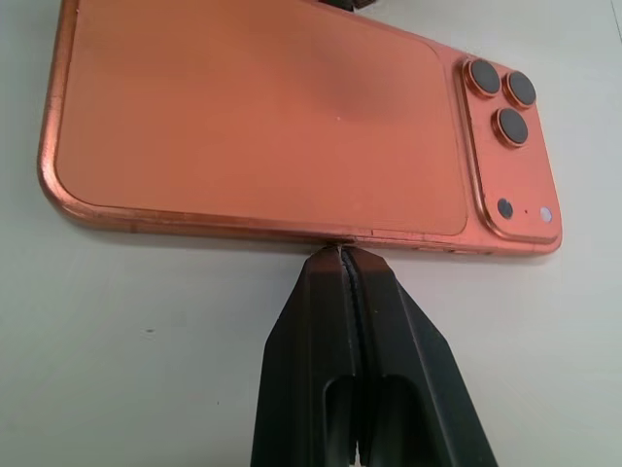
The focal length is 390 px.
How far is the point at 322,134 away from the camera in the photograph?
0.100m

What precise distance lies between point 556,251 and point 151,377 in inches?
6.02

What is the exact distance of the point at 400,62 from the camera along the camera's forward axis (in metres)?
0.119

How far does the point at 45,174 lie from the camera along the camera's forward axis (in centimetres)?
7.7

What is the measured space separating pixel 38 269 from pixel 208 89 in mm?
54

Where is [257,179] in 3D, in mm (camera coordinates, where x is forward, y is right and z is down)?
(89, -11, -12)

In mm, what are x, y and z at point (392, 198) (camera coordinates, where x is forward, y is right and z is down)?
(104, 23, -9)

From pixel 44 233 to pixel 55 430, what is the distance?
41 mm

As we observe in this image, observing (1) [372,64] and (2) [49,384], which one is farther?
(1) [372,64]

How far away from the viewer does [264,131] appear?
9.3cm

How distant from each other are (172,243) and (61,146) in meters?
0.030

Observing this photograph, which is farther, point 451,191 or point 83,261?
point 451,191

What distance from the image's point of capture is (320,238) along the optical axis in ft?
0.308

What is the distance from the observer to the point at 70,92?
0.263ft

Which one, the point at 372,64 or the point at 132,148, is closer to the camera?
the point at 132,148

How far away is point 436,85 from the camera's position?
0.404ft

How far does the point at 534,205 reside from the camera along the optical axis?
0.437 feet

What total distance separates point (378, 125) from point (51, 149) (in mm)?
80

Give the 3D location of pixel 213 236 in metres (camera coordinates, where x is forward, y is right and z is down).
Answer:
(0.093, -0.023, 0.001)

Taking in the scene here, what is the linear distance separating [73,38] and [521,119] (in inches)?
5.53

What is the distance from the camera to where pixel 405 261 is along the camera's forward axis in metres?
0.113
